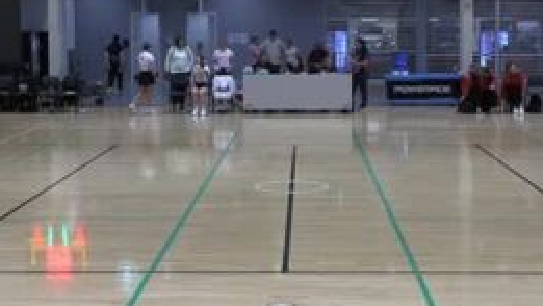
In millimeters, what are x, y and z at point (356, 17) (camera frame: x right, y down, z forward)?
(2439, -3868, 30549)

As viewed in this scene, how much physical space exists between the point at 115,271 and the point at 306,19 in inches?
935

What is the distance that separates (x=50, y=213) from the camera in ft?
31.4

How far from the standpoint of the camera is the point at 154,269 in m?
7.29

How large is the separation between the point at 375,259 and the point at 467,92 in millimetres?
14906

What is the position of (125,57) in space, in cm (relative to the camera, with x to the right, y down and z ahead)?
(-416, -274, 3057)

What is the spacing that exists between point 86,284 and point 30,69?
17.0 meters

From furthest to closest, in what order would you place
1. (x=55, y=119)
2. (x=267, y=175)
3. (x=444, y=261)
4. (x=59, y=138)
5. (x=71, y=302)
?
(x=55, y=119) > (x=59, y=138) > (x=267, y=175) > (x=444, y=261) > (x=71, y=302)

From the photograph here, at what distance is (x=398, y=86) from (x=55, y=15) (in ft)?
26.0

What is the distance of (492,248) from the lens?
314 inches

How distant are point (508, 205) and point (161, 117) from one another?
11.9 m

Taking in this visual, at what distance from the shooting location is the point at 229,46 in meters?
30.6

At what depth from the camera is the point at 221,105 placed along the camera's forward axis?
2282 cm

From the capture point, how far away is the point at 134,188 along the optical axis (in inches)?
437

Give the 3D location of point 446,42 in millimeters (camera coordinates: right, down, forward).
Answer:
(4996, -3155, 30590)

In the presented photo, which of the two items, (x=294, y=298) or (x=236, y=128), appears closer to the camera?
(x=294, y=298)

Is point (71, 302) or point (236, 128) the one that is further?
point (236, 128)

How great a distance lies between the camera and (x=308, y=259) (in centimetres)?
766

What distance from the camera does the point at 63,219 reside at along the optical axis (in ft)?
30.3

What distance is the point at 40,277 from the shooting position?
7069 mm

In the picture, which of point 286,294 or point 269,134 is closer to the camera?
point 286,294

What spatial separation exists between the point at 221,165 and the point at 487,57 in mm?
18589

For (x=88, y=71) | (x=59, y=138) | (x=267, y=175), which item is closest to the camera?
(x=267, y=175)
